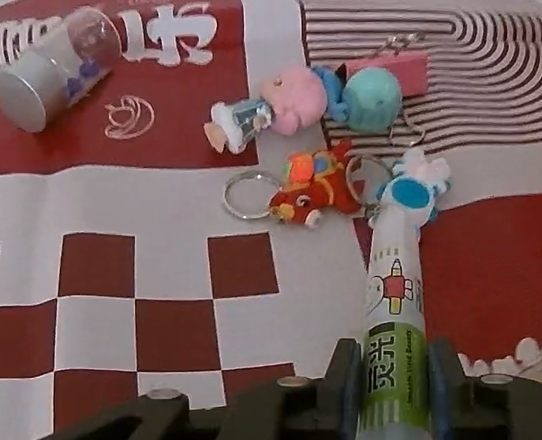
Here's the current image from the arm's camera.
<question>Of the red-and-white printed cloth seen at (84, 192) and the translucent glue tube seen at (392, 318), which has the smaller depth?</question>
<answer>the translucent glue tube</answer>
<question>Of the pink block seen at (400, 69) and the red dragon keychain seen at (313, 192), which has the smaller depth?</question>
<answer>the red dragon keychain</answer>
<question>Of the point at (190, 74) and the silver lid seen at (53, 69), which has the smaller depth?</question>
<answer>the silver lid seen at (53, 69)</answer>
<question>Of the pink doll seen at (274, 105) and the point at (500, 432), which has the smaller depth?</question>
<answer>the point at (500, 432)</answer>
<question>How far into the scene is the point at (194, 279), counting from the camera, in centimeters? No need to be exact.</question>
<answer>I'd say 24 centimeters.</answer>
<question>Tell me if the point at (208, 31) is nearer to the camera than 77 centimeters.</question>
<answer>Yes.</answer>
